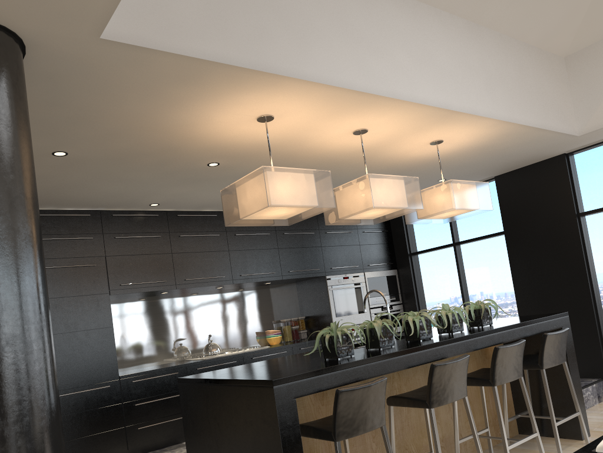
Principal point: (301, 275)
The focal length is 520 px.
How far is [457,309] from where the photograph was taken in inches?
155

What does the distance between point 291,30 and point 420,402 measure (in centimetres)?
240

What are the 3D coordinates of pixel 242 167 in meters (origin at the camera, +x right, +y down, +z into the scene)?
(-0.52, -0.96, 4.62)

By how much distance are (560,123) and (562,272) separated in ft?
5.78

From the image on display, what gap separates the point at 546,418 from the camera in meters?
4.26

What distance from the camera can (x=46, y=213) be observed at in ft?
16.4

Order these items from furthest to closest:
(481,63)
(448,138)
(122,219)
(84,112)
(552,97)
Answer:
(122,219)
(552,97)
(448,138)
(481,63)
(84,112)

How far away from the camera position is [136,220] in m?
5.54

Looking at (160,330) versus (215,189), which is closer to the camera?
(215,189)

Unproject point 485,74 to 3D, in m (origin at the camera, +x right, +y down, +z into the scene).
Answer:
(1.52, -1.67, 4.30)

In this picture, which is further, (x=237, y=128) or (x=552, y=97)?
(x=552, y=97)

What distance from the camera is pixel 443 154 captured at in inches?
202

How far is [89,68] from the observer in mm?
2599

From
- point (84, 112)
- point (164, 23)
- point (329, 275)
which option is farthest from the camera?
point (329, 275)

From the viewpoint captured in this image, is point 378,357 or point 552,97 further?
point 552,97

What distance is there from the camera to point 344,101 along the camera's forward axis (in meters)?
3.48

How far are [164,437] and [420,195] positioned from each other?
3546 mm

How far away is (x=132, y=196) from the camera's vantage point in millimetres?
5032

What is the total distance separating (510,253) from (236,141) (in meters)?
4.01

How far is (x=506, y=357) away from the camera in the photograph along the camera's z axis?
369 centimetres

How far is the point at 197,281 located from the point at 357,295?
2446 mm

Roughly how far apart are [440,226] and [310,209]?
413 centimetres

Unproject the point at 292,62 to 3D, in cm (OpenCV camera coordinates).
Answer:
(-5, -124, 303)
